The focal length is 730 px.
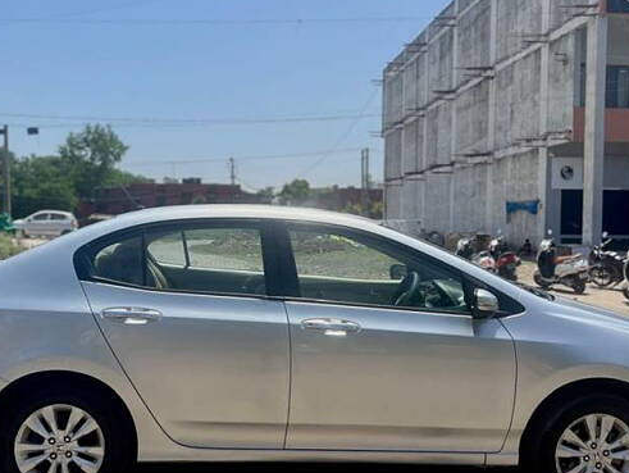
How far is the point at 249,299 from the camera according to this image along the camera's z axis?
3.96 metres

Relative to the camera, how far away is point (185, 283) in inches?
164

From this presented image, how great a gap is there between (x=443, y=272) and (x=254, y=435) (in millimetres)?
1372

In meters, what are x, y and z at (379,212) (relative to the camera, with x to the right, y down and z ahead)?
(5.66, -2.10, 62.83)

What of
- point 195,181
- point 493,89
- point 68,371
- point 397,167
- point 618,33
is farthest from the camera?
point 195,181

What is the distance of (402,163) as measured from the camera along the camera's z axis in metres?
49.5

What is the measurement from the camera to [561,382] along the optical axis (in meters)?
3.85

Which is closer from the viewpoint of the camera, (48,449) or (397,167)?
(48,449)

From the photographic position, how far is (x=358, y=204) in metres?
66.2

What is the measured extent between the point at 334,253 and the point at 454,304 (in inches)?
30.7

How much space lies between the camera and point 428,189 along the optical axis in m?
43.6

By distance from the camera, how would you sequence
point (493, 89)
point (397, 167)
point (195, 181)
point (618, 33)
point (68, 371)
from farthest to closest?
point (195, 181)
point (397, 167)
point (493, 89)
point (618, 33)
point (68, 371)

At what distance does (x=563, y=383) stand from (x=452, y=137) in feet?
116

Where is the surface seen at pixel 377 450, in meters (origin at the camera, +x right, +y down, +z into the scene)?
(0.34, 1.15, 3.87)

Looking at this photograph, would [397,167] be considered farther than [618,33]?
Yes

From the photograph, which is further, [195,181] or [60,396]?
[195,181]

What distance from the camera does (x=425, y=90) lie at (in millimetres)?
43806

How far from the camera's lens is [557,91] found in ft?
86.1

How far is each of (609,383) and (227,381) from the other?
2.06 metres

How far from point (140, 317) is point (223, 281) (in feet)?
1.73

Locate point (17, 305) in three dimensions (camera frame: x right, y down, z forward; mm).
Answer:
(-1591, 371, 3881)

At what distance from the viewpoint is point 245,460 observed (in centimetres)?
390

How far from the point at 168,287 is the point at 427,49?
4138 cm
